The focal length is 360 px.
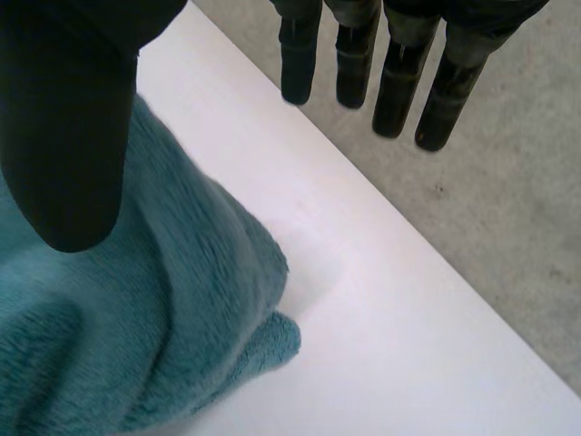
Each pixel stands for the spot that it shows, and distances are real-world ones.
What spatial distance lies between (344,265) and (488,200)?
252 mm

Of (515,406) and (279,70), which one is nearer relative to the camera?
(515,406)

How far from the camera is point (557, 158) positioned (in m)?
0.496

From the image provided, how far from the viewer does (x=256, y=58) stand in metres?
0.724

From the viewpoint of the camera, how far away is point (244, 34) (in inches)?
28.70

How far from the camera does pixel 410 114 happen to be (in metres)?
0.589

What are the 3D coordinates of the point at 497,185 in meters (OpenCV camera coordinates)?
(0.320, -0.045, 0.543)

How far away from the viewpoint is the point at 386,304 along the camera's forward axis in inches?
20.07

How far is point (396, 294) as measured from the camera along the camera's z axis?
524 mm

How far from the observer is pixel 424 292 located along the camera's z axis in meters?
0.541

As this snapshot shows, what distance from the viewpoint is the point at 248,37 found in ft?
2.383

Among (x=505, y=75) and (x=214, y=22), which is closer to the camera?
(x=505, y=75)

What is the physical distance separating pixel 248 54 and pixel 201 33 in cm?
10.1

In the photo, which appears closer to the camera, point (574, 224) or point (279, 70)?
point (574, 224)

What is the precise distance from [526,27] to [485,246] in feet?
1.045

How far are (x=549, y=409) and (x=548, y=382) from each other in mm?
42

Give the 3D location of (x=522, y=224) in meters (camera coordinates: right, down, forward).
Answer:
(0.354, 0.015, 0.535)
